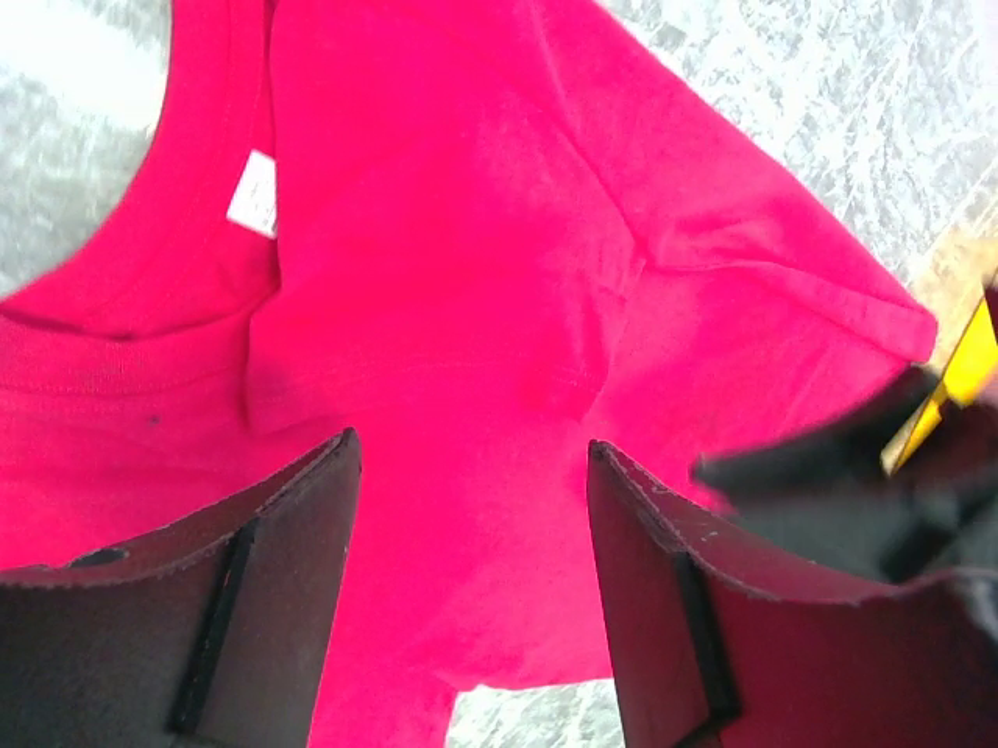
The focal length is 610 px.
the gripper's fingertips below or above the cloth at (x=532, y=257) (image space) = below
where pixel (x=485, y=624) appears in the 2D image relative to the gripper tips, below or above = below
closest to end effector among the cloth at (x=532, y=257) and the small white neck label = the small white neck label
